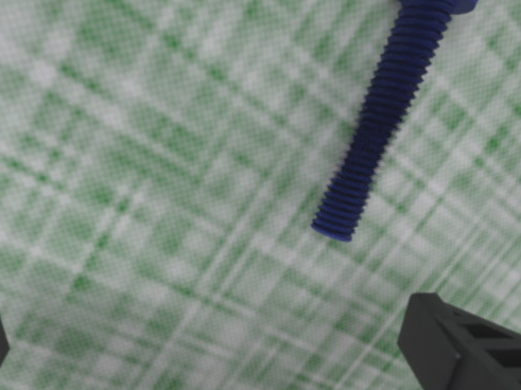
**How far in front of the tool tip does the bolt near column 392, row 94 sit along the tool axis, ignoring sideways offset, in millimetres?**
53mm.

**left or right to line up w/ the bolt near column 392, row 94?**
Right.

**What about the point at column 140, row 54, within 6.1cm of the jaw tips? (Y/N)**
N.

